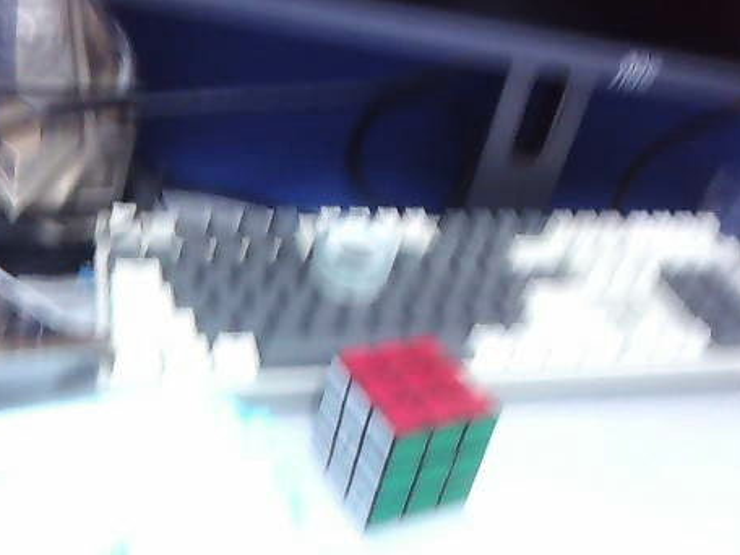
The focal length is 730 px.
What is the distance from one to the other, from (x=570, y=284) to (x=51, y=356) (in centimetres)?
30.9

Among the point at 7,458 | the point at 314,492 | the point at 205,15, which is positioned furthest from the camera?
the point at 205,15

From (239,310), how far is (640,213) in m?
0.392

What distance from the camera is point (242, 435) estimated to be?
27.9cm

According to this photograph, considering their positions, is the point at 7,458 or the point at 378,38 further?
the point at 378,38

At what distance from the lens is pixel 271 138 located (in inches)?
22.12

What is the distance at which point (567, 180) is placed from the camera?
0.607 m

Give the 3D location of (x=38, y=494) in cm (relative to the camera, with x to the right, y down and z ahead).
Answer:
(-10.7, 7.0, 23.1)

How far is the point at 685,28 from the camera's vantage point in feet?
1.399

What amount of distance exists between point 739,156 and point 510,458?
383 millimetres

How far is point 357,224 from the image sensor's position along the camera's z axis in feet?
1.455

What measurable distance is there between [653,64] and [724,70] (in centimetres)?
4.5

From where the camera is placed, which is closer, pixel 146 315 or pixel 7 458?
pixel 7 458

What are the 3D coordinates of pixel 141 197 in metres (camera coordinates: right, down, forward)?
(-0.150, -0.053, 0.481)

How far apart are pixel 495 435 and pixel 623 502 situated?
0.226ft

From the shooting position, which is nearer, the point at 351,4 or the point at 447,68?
the point at 351,4

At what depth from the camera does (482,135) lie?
0.537 metres

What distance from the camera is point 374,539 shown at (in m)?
0.317

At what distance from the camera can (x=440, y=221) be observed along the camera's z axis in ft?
1.626

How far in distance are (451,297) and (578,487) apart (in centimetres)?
12.4

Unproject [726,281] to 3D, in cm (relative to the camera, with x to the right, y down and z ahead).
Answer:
(23.5, 0.3, 50.3)

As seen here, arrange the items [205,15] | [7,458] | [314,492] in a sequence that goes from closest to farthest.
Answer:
[7,458], [314,492], [205,15]

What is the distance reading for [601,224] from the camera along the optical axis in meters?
0.527
